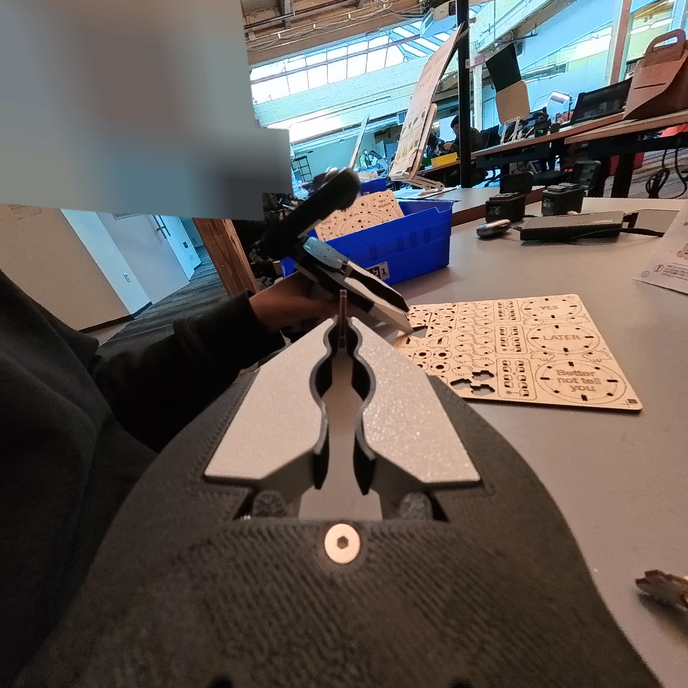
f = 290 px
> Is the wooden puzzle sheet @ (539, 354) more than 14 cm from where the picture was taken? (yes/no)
Yes.
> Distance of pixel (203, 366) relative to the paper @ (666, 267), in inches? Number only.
19.9
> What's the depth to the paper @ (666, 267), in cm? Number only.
30.0
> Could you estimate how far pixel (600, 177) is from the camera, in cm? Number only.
201.8
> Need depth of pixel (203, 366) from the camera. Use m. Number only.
0.326
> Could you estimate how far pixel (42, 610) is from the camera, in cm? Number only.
14.6
